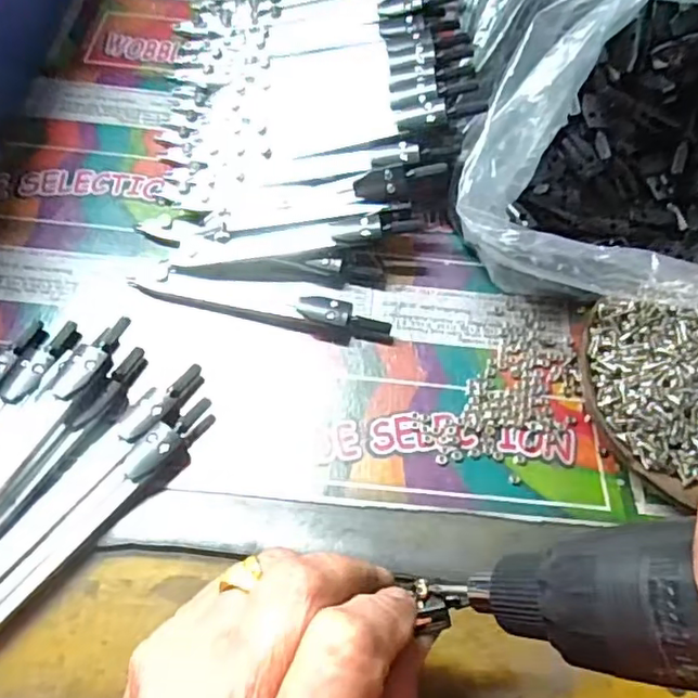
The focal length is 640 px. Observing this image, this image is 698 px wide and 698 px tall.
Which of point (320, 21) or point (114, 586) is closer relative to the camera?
point (114, 586)

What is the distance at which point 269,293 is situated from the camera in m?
0.282

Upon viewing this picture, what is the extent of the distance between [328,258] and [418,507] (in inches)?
4.55

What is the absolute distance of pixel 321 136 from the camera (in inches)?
11.93

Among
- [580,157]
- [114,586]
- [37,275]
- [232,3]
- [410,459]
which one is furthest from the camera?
[232,3]

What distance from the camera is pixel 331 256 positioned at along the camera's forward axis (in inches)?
11.30

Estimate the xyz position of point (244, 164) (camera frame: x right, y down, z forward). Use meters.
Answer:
(-0.050, -0.088, 0.306)

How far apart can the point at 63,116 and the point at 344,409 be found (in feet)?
0.716

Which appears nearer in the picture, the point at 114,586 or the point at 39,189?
the point at 114,586

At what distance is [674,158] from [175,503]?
284 mm

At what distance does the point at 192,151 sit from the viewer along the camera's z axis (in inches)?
12.50

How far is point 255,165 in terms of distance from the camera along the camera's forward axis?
30.5 centimetres

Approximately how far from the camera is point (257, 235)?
0.290 m

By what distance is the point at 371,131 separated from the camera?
0.973 ft

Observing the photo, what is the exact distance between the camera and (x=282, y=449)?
0.253 metres

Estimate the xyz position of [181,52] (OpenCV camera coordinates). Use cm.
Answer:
(-9.5, -16.8, 36.6)

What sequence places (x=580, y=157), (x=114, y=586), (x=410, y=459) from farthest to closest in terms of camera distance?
(x=580, y=157), (x=410, y=459), (x=114, y=586)

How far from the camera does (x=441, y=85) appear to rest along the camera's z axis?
296 millimetres

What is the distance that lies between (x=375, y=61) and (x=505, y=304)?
136mm

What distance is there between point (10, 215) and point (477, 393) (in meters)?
0.229

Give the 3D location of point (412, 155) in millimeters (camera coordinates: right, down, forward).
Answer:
(29, -88, 292)

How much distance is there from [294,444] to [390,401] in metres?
0.043

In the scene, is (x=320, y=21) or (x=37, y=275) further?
(x=320, y=21)
